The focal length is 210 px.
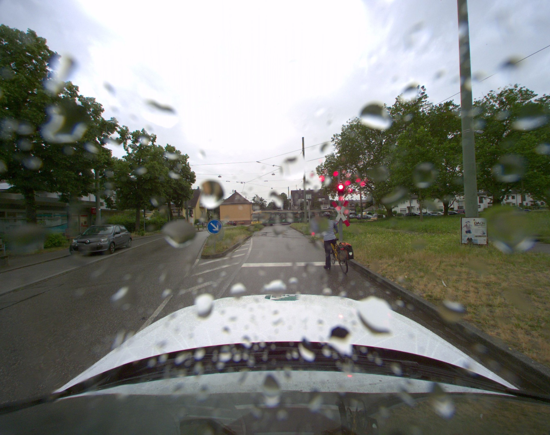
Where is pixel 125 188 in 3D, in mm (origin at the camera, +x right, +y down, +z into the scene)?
(-15224, -2765, 20408)

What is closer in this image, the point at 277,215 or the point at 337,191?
the point at 337,191

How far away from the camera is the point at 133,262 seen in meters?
8.31

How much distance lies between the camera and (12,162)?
12.0m

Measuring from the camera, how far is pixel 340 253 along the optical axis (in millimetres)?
5884

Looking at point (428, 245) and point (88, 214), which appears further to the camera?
point (88, 214)

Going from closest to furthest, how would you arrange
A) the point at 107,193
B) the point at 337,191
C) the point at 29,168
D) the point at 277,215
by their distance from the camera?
the point at 29,168 → the point at 107,193 → the point at 337,191 → the point at 277,215

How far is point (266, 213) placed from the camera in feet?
139

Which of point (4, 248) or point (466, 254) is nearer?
point (466, 254)

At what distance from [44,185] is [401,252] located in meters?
20.3

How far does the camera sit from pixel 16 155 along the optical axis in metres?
11.3

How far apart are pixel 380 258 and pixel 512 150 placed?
110 ft

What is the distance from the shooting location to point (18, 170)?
38.9 feet

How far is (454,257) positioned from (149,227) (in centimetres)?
3617

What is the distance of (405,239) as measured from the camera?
7.78 metres

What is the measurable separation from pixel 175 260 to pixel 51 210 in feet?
66.5

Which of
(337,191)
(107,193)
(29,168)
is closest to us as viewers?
(29,168)

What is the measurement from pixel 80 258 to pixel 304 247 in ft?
35.2

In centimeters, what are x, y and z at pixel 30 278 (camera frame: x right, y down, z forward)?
(-775, 193, 641)

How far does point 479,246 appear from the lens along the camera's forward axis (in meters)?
6.69

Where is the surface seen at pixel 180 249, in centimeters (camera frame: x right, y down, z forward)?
(-397, 131, 834)

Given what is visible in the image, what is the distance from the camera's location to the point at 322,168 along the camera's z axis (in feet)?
32.3

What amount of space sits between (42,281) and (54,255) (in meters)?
6.04
